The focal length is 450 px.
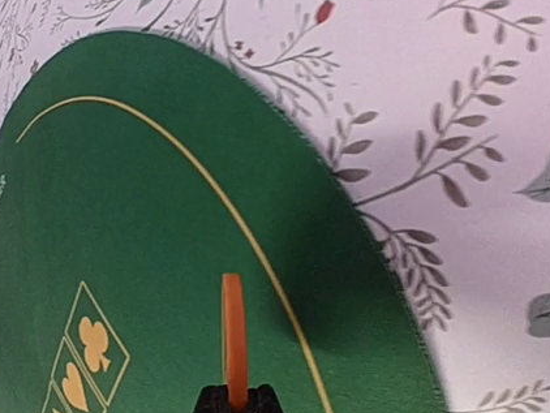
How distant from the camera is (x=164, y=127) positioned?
0.18m

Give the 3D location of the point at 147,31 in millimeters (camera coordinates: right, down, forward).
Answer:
(-58, -81, 190)

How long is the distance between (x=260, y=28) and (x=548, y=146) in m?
0.10

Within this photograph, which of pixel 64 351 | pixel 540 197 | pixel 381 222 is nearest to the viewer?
pixel 540 197

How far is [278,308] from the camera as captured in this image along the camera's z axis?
0.461ft

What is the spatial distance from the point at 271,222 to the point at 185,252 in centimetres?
4.4

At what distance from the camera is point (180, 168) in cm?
17.1

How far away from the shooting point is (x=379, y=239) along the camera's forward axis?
0.398 feet

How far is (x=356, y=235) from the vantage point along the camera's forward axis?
0.408 ft

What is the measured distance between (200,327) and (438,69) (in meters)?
0.12

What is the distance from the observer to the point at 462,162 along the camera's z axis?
107 millimetres

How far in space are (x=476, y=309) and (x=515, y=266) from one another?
0.01 metres

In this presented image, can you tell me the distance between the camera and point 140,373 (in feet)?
0.61

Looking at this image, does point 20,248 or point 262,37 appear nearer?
point 262,37

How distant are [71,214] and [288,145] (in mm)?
150

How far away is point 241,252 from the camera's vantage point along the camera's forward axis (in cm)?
15.1

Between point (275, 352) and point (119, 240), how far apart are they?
0.10m

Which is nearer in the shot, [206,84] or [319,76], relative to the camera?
[319,76]

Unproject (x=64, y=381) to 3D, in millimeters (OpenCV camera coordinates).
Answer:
(-126, 109, 237)

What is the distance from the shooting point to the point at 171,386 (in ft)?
0.57

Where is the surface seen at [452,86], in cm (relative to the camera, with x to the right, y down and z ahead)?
(4.7, -3.1, 10.8)

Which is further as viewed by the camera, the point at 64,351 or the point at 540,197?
the point at 64,351

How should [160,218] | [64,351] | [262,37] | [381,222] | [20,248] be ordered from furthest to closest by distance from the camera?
[20,248] > [64,351] > [160,218] > [262,37] > [381,222]
